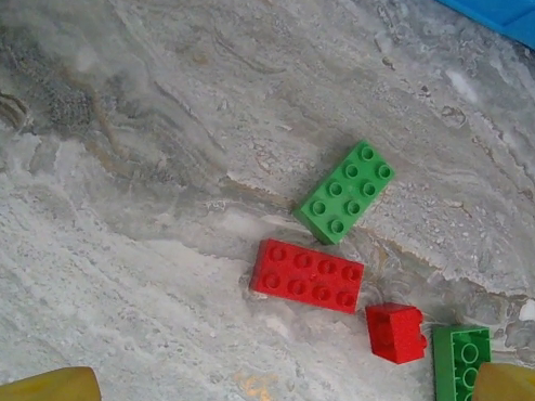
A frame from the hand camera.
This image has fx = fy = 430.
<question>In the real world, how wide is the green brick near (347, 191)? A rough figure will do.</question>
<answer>roughly 3 cm</answer>
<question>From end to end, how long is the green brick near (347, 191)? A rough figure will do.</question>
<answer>roughly 7 cm</answer>
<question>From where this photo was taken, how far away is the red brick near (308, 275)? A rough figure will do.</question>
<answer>roughly 25 cm</answer>
